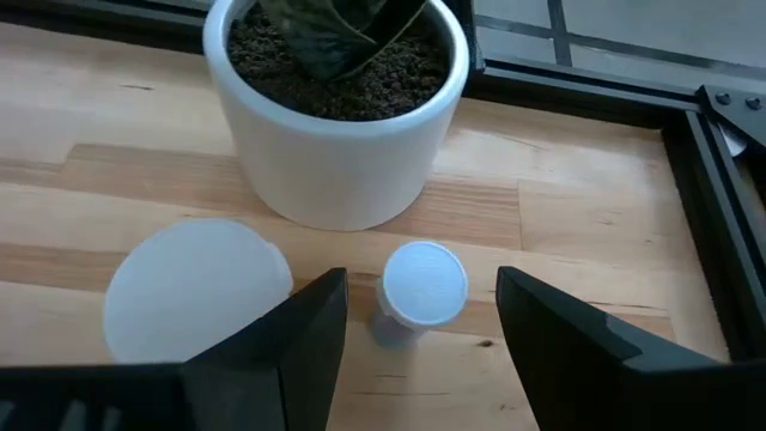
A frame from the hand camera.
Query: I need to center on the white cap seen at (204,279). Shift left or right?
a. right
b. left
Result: b
